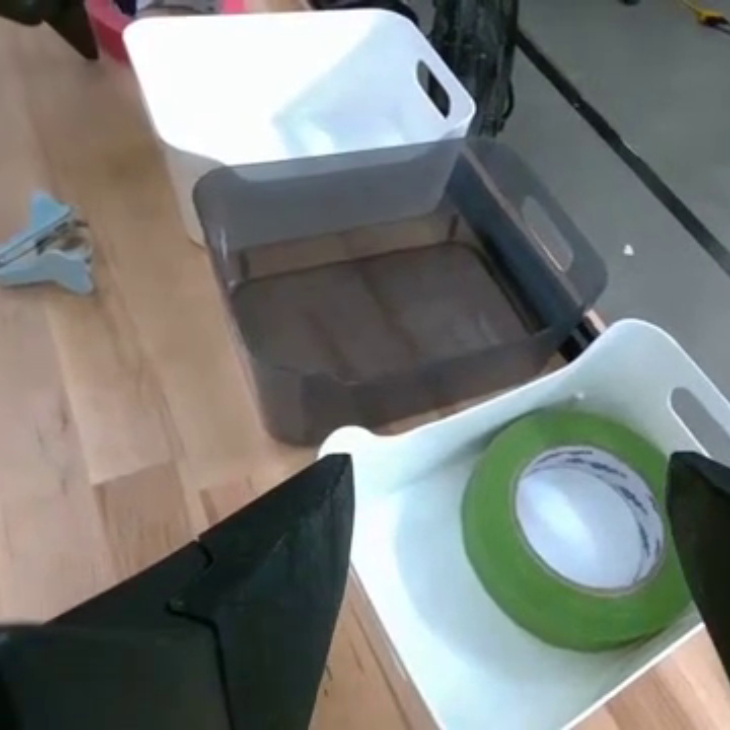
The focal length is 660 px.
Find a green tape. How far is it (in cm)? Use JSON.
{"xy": [589, 611], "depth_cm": 30.0}
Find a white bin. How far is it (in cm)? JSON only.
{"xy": [272, 88], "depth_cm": 48.1}
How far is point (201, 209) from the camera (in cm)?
33.5
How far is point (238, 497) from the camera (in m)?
0.330
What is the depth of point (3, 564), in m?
0.289
